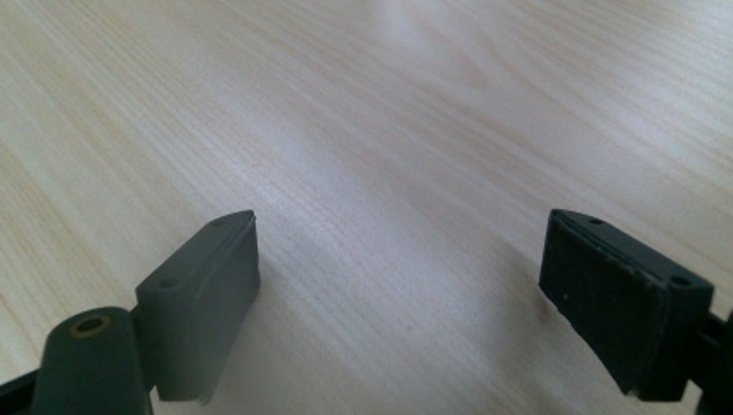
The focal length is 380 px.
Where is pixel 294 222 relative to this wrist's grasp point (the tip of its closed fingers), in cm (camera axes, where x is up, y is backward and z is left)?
(0.2, -0.3, 3.1)

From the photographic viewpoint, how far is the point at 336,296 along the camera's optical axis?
0.106 meters

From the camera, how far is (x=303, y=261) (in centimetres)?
11.0

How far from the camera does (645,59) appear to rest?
0.501 ft

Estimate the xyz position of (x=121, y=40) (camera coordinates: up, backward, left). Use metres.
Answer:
(0.065, -0.146, 0.095)

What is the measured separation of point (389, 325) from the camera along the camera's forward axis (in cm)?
10.3

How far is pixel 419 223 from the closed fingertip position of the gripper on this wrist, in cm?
0.9

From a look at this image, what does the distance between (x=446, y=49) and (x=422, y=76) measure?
0.019 metres

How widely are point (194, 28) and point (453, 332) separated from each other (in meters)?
0.149

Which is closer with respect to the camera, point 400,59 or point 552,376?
point 552,376

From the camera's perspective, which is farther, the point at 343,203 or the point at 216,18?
the point at 216,18

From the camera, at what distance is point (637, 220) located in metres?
0.120

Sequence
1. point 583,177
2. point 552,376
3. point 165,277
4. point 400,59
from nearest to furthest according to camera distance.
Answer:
point 165,277
point 552,376
point 583,177
point 400,59

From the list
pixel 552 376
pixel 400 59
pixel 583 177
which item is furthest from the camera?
pixel 400 59

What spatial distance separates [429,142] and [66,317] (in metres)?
0.118

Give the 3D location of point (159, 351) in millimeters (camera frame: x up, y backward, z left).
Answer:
(-23, -60, 33)

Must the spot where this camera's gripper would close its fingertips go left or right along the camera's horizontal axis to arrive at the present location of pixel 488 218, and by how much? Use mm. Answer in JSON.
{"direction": "right", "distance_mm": 30}

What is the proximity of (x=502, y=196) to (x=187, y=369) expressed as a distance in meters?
0.100

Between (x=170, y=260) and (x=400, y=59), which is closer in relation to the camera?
(x=170, y=260)

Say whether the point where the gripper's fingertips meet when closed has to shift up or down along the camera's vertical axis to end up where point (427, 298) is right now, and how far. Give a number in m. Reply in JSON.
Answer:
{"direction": "down", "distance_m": 0.019}

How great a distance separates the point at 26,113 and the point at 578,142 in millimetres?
193

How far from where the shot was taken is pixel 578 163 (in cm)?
12.8

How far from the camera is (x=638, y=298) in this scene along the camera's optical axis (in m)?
0.063

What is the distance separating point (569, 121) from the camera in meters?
0.136

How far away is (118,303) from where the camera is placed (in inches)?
4.05

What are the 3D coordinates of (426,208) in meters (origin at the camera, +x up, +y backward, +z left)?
(0.000, -0.119, -0.019)
